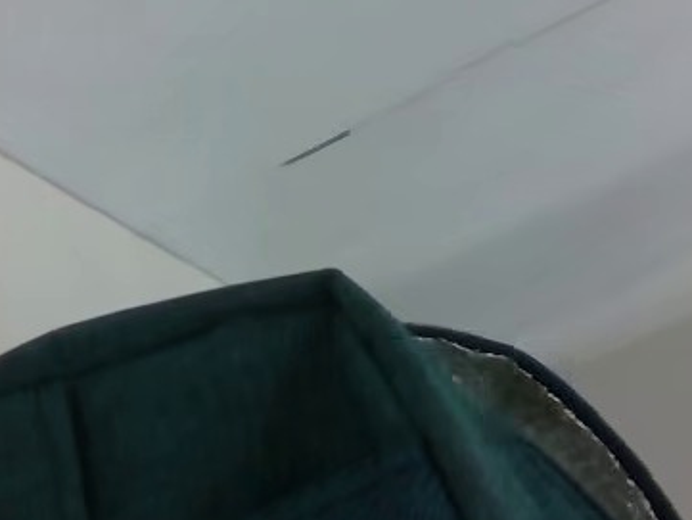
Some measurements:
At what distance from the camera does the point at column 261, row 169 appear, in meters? ~0.699 m.
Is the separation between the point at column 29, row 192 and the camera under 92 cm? Yes.
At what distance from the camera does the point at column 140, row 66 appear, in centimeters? ~54.7 cm.
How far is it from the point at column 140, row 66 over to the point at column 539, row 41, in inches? ~9.3 in.
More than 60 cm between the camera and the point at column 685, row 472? Yes.
